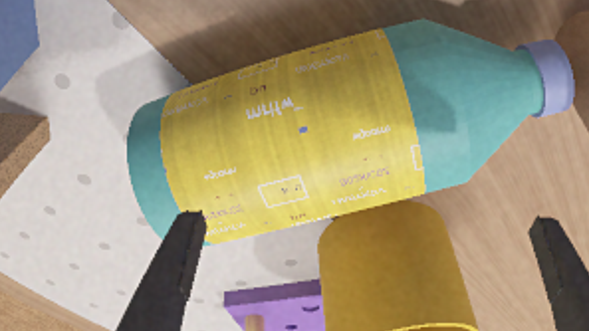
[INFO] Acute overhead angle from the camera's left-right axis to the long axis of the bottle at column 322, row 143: 19 degrees
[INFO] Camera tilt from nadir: 44 degrees
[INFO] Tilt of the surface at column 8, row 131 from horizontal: 76 degrees
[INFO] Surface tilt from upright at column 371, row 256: 0 degrees
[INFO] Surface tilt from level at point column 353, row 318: 90 degrees
